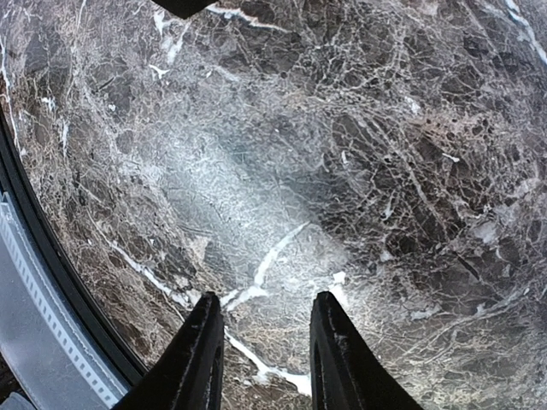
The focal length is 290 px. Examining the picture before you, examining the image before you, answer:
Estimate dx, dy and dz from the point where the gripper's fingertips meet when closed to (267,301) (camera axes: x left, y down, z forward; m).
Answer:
(0.000, 0.022, 0.073)

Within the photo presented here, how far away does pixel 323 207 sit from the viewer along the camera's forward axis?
5.35 inches

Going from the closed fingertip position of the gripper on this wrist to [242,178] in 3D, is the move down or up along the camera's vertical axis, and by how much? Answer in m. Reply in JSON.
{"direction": "up", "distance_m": 0.044}

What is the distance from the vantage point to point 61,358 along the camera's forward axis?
259 millimetres

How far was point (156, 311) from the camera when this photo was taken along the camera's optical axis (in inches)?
7.29

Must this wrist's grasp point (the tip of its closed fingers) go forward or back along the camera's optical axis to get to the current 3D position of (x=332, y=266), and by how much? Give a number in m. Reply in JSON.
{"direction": "forward", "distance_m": 0.058}

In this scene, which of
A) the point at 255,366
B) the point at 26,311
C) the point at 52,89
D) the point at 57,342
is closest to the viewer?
the point at 255,366

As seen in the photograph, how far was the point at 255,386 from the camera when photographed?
6.55 inches

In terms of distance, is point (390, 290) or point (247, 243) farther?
point (247, 243)

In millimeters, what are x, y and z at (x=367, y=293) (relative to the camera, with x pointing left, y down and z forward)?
(-50, 43, 134)

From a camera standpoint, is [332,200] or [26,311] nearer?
[332,200]

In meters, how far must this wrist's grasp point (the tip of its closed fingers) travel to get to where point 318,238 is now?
0.065

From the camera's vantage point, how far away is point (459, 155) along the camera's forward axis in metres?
0.110

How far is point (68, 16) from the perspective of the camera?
185 millimetres

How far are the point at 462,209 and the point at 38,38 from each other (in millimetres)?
383

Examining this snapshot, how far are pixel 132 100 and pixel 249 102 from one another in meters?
0.084

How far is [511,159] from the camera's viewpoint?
10.1cm

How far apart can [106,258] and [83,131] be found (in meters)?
0.098

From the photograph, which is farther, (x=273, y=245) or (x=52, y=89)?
(x=52, y=89)

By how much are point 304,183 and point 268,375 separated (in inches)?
4.71

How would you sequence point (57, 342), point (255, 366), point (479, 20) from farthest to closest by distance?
point (57, 342) → point (255, 366) → point (479, 20)

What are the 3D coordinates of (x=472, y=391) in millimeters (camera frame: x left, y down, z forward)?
(-122, 109, 118)

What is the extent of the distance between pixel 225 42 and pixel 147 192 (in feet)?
0.329

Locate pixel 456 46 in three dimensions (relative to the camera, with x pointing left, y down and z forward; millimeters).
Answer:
(-89, -74, 101)

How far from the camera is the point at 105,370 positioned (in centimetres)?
22.3

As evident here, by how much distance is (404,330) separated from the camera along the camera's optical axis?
12.9 centimetres

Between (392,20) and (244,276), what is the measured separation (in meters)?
0.152
